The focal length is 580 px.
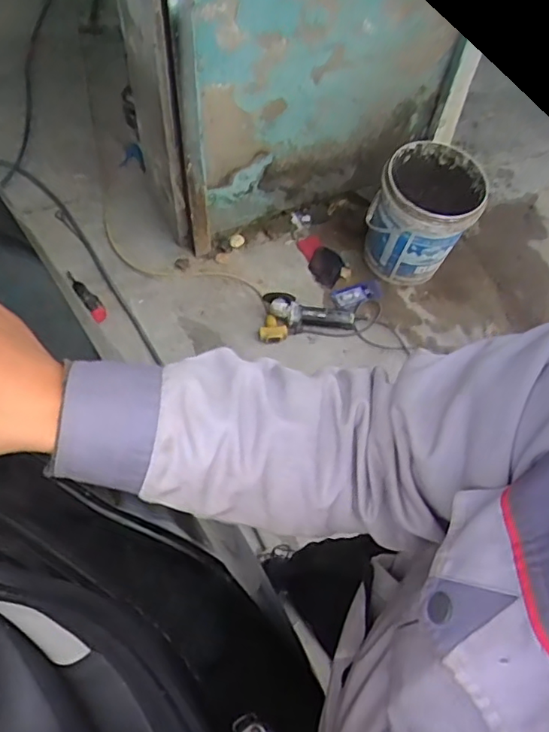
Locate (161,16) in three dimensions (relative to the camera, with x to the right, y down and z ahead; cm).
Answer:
(-23.9, -73.8, 122.2)

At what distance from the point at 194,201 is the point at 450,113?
32.64 inches

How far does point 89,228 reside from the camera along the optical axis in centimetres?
182.2

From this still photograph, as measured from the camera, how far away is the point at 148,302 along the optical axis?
174.0 cm

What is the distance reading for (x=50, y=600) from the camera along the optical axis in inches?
18.01

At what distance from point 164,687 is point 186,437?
0.320 meters

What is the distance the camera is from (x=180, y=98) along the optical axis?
1.384m

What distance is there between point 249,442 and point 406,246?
141.2cm

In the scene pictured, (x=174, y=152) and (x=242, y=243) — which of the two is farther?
(x=242, y=243)

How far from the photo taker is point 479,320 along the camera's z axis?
180.8 centimetres

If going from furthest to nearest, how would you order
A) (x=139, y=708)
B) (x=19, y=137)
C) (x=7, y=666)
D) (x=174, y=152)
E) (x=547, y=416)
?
(x=19, y=137) > (x=174, y=152) > (x=139, y=708) > (x=7, y=666) > (x=547, y=416)

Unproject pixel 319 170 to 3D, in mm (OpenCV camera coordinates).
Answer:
(134, -588, 1737)

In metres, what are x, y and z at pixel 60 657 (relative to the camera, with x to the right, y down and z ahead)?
(-0.186, 0.253, 0.502)

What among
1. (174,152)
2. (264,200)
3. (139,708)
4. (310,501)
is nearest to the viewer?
(310,501)

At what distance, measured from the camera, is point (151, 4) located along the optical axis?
1.210m

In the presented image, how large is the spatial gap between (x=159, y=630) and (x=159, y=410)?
338 mm

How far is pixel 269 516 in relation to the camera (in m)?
0.372

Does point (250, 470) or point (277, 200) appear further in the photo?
point (277, 200)

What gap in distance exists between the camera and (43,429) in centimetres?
31.9

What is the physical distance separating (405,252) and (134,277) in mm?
808

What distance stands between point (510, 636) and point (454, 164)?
1601mm

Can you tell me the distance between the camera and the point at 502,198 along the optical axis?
1960 mm

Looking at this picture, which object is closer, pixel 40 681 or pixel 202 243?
pixel 40 681
